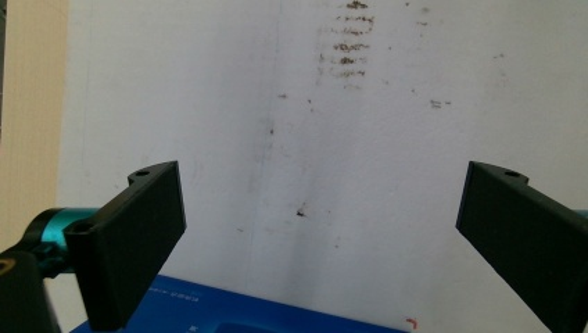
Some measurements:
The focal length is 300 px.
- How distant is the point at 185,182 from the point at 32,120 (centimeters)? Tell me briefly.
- Looks like 18.3 centimeters.
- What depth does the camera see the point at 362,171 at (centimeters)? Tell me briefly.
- I'd say 25.5 centimeters.
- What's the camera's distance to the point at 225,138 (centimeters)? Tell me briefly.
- The point at 225,138 sits about 27.0 centimeters away.
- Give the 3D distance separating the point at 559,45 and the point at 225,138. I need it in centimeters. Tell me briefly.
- About 27.5 centimeters, straight-line.
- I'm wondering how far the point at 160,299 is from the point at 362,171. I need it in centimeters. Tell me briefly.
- ~20.4 centimeters
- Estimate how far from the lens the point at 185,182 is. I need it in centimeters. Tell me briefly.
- About 27.9 centimeters from the camera.
